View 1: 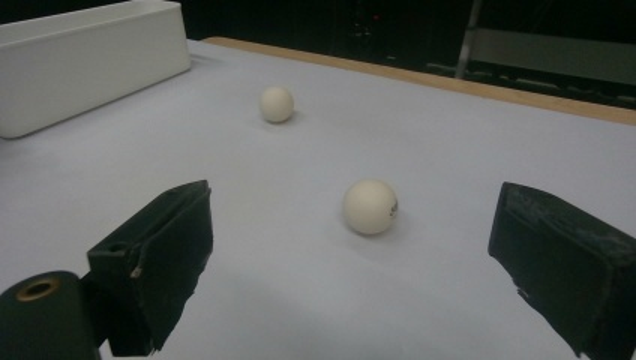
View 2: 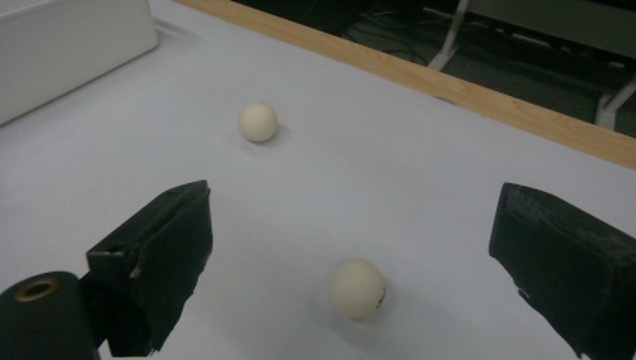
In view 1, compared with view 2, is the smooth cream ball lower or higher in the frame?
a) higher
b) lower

a) higher

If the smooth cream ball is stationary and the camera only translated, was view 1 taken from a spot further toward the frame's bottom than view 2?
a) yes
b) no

a) yes

